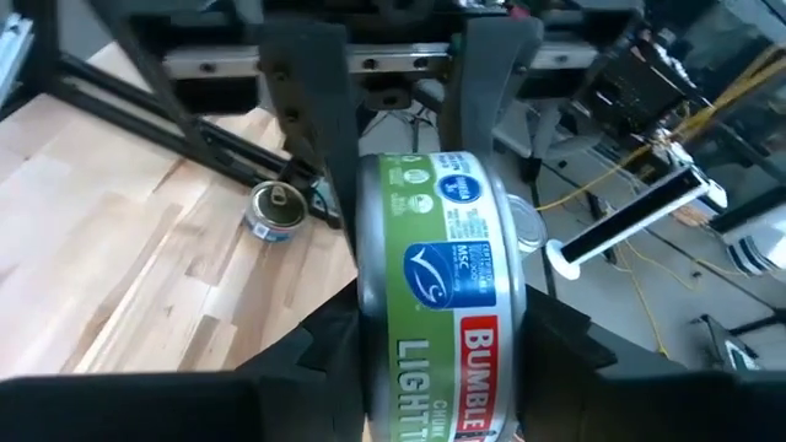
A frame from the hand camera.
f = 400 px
[INFO] the lid near [279, 201] measured width: 76 millimetres
[INFO] the tin near [440, 276] z distance from camera: 85 millimetres
[INFO] the lid near [279, 201] range from camera: 605 millimetres
